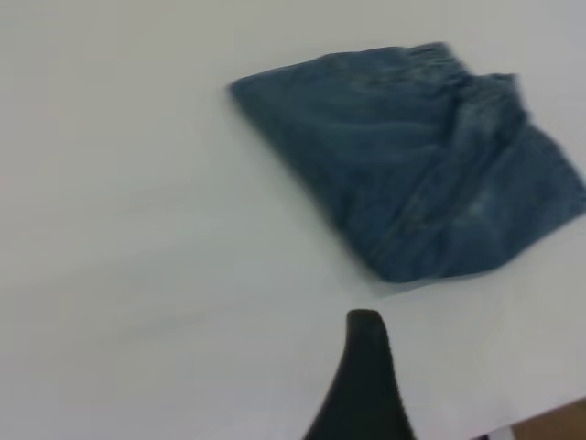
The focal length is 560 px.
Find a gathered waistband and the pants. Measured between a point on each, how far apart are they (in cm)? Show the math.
Gathered waistband: pixel (476, 96), depth ≈ 59.3 cm
Pants: pixel (412, 164), depth ≈ 55.3 cm
Offset across the image ≈ 10.6 cm
Depth offset = 59.3 - 55.3 = 4.0 cm
Distance = sqrt(offset across the image^2 + depth offset^2) = sqrt(10.6^2 + 4.0^2) = 11.3 cm
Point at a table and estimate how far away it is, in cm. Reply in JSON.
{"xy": [138, 229], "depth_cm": 49.3}
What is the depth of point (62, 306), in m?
0.45
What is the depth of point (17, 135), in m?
0.52
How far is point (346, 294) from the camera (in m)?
0.50
